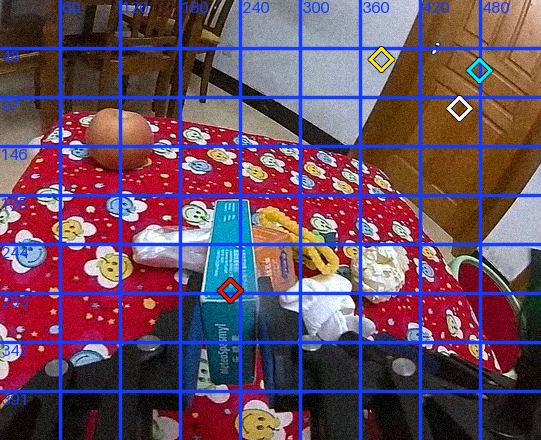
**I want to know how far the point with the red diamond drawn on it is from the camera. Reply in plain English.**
Looks like 0.098 metres.

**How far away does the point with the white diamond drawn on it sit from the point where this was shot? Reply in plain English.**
Around 1.508 metres.

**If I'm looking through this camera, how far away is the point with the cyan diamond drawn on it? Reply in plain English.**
The depth is 1.337 metres.

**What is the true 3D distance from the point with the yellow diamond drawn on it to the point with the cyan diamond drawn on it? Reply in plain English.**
I'd say 0.624 metres.

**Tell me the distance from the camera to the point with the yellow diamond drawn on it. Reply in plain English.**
Its depth is about 1.478 metres.

